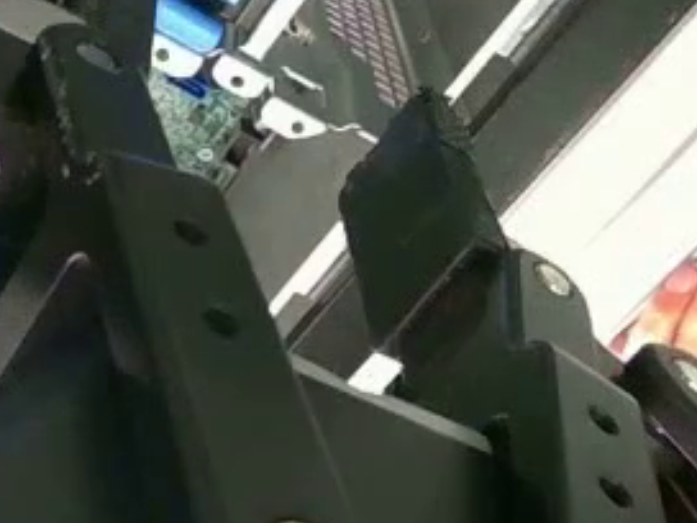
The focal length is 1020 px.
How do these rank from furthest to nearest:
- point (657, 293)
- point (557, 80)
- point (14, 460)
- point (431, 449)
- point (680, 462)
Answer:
point (657, 293) → point (557, 80) → point (680, 462) → point (431, 449) → point (14, 460)

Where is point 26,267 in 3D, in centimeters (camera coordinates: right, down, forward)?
(-3.1, 0.1, 9.5)

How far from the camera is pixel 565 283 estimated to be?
0.127 m

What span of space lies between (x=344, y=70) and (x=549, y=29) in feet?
0.200

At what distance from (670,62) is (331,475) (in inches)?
14.90

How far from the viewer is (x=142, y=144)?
9.7 cm

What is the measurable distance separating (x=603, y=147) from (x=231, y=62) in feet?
0.826

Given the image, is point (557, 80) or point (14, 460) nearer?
point (14, 460)

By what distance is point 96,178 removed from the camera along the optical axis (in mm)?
86

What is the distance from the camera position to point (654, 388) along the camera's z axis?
0.121 metres

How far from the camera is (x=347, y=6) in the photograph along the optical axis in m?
0.301

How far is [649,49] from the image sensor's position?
21.3 cm

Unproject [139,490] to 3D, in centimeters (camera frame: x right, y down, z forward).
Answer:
(-1.5, 1.6, 7.2)

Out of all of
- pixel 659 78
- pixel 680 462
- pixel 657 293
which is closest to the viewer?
pixel 680 462

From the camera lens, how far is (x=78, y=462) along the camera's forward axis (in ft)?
0.233

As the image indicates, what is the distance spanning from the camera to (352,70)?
0.262 metres

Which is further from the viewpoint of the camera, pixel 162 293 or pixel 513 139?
pixel 513 139

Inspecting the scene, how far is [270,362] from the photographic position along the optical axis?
7.8 centimetres

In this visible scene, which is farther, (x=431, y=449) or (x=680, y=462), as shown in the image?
(x=680, y=462)

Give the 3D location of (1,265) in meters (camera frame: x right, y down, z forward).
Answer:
(-0.036, 0.001, 0.104)

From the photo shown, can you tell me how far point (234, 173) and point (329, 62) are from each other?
15.3 cm

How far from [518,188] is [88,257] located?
0.157 meters

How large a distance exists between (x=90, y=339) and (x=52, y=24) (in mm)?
48
